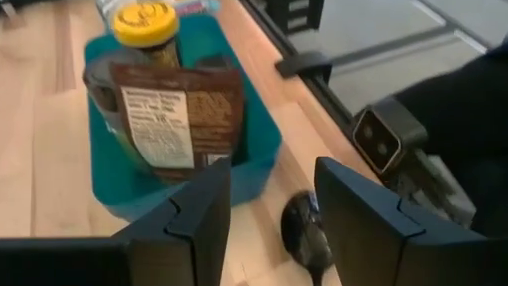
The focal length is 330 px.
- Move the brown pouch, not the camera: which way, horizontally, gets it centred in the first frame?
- right
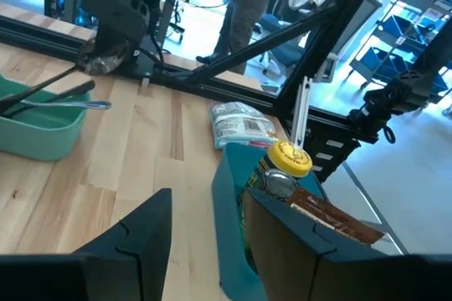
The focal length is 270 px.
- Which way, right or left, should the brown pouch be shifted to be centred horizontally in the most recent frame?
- left
